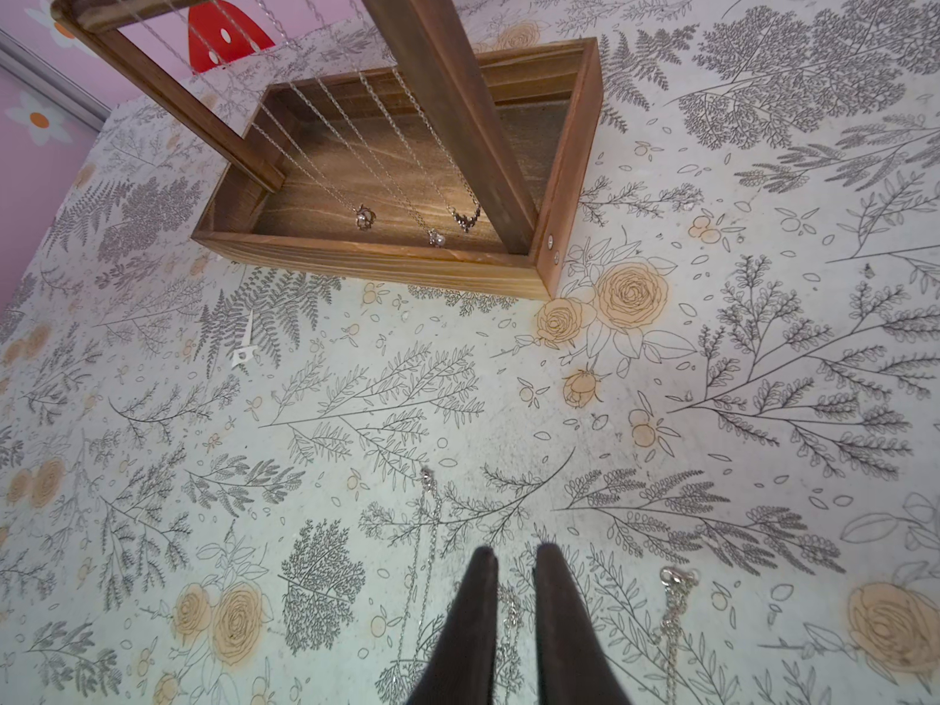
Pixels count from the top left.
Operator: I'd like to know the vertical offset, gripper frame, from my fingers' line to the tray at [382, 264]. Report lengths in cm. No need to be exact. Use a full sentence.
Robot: Aligning the fingers with the tray at [382, 264], as seen in the wrist camera, takes a vertical move of 2 centimeters up.
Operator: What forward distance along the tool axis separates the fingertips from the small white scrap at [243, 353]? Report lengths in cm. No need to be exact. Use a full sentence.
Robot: Counting only the direction the gripper points, the small white scrap at [243, 353] is ahead of the jaw tips by 21 centimeters.
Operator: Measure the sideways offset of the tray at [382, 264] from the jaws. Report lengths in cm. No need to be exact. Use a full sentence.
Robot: Measured sideways from the fingers, the position of the tray at [382, 264] is 8 centimeters to the left.
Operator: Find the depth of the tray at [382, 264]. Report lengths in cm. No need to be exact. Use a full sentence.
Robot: The tray at [382, 264] has a depth from the camera of 24 centimeters.
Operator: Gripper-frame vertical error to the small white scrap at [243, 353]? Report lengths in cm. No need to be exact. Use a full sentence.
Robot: The up/down move of the end effector in its own frame that lines it up with the small white scrap at [243, 353] is 5 centimeters down.
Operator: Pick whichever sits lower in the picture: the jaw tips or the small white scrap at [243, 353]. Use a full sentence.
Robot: The jaw tips are lower in the picture.
